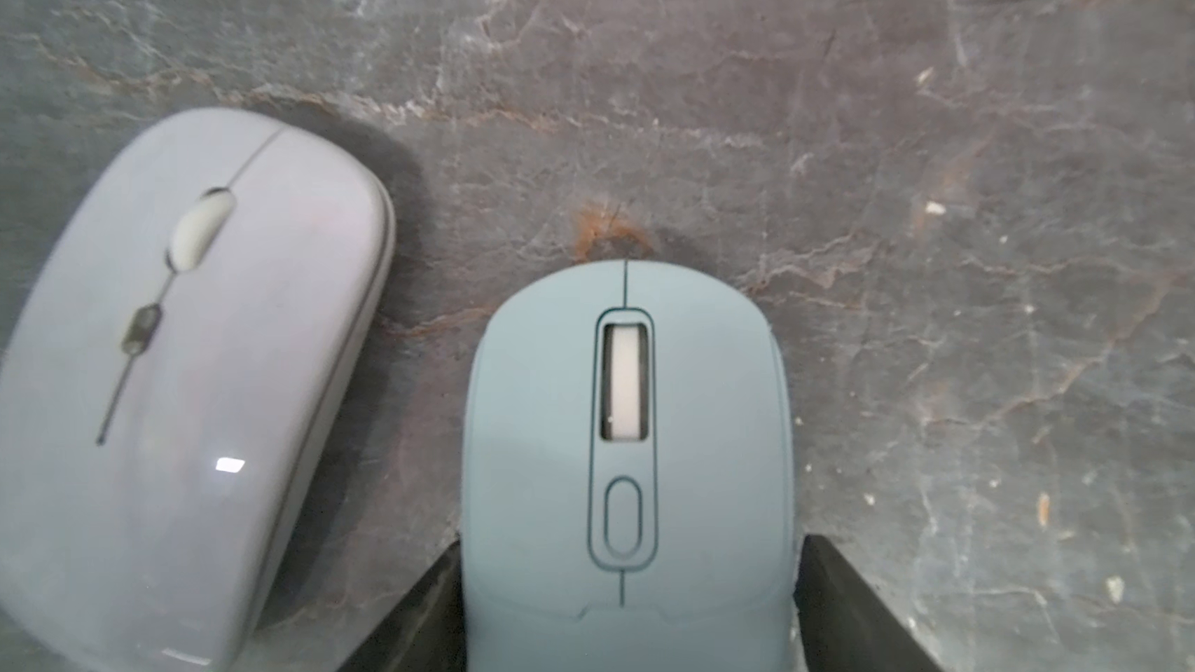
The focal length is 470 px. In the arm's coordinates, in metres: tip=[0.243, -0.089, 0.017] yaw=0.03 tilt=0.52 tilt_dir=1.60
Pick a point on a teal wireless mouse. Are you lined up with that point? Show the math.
Teal wireless mouse: pixel (627, 482)
Spot straight below the gripper: (632, 572)
Gap right in the picture ≈ -0.001 m
Gap up in the picture ≈ 0.024 m
Picture right, in the arm's axes = (cos(yaw), sin(yaw)) = (cos(0.03), sin(0.03)) = (1.000, 0.030)
Picture up, in the arm's axes = (-sin(yaw), cos(yaw)) = (-0.030, 1.000)
Move = gap right × picture right + gap up × picture up = -0.001 × (1.000, 0.030) + 0.024 × (-0.030, 1.000) = (-0.002, 0.024) m
Target = tip + move = (0.243, -0.089) + (-0.002, 0.024) = (0.241, -0.065) m
Distance to move = √((-0.002)² + 0.024²) = 0.024 m
Lined up (within 0.02 m)? 0.024 ≥ 0.02, so no
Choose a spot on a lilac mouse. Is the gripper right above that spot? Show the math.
Lilac mouse: pixel (178, 395)
Spot straight below the gripper: (632, 572)
Gap right in the picture ≈ -0.081 m
Gap up in the picture ≈ 0.034 m
Picture right, in the arm's axes = (cos(yaw), sin(yaw)) = (cos(0.03), sin(0.03)) = (1.000, 0.030)
Picture up, in the arm's axes = (-sin(yaw), cos(yaw)) = (-0.030, 1.000)
Move = gap right × picture right + gap up × picture up = -0.081 × (1.000, 0.030) + 0.034 × (-0.030, 1.000) = (-0.082, 0.032) m
Target = tip + move = (0.243, -0.089) + (-0.082, 0.032) = (0.161, -0.057) m
Distance to move = √((-0.082)² + 0.032²) = 0.088 m
Lined up (within 0.02 m)? 0.088 ≥ 0.02, so no
